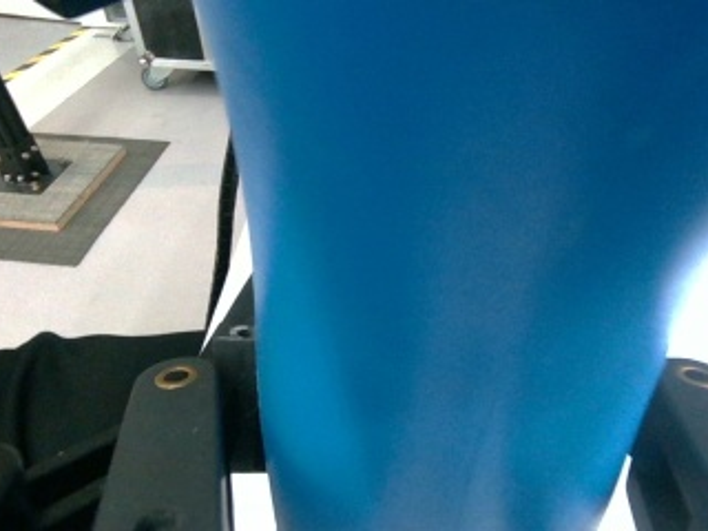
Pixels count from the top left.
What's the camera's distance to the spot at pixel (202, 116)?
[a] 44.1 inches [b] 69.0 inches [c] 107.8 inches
[b]
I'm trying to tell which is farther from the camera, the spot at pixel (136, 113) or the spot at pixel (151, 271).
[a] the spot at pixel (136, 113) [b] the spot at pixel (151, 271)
[a]
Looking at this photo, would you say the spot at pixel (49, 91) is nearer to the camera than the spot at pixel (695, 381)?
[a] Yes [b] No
[b]
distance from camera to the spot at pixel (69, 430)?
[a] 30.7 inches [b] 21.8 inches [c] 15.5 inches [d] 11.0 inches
[d]
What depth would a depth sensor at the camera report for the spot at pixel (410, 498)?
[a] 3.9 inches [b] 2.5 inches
[b]
